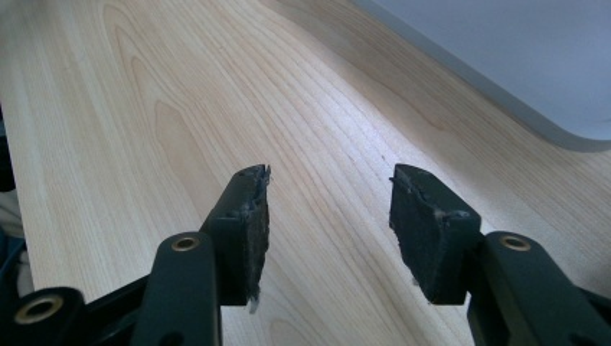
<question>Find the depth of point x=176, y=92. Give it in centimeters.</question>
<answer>23.0 centimeters or so.</answer>
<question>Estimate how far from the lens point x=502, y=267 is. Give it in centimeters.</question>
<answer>Looks like 6.3 centimeters.</answer>
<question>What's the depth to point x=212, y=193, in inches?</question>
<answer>It's roughly 7.5 inches from the lens.</answer>
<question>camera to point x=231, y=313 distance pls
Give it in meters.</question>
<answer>Approximately 0.162 meters.</answer>
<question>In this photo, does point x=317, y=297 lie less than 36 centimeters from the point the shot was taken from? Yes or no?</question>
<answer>yes</answer>
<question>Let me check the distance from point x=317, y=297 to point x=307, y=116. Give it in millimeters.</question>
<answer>Looks like 104 millimeters.</answer>
